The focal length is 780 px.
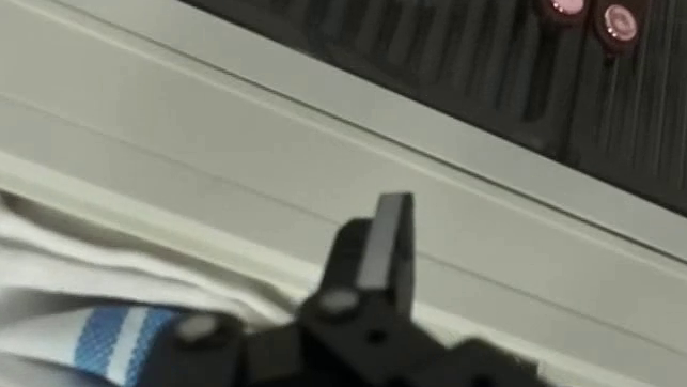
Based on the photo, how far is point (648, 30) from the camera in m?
0.280

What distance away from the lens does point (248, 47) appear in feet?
0.768

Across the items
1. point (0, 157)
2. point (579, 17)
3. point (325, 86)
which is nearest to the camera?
point (0, 157)

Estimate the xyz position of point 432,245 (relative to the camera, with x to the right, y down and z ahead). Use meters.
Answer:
(0.027, 0.015, 0.234)

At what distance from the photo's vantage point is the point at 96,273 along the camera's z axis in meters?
0.224

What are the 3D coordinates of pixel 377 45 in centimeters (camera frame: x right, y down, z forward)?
(1.1, -4.7, 24.6)

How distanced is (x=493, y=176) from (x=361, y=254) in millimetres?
118

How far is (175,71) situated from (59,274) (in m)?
0.061

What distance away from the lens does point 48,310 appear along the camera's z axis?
0.757 ft

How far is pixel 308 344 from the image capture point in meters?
0.115

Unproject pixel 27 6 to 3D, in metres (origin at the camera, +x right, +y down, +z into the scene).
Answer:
(-0.082, -0.050, 0.222)

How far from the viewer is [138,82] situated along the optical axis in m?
0.224

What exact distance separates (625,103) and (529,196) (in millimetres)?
57

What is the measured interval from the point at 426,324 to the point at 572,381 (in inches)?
2.07

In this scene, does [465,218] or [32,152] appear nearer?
[32,152]

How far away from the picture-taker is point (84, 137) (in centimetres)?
21.7

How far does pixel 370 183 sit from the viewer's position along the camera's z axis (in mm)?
234

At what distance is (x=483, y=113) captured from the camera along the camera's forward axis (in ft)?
0.820

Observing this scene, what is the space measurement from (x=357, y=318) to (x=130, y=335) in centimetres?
12.9

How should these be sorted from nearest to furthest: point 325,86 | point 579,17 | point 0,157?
1. point 0,157
2. point 325,86
3. point 579,17

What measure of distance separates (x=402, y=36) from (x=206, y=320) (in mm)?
158

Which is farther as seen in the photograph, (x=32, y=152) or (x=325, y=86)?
(x=325, y=86)
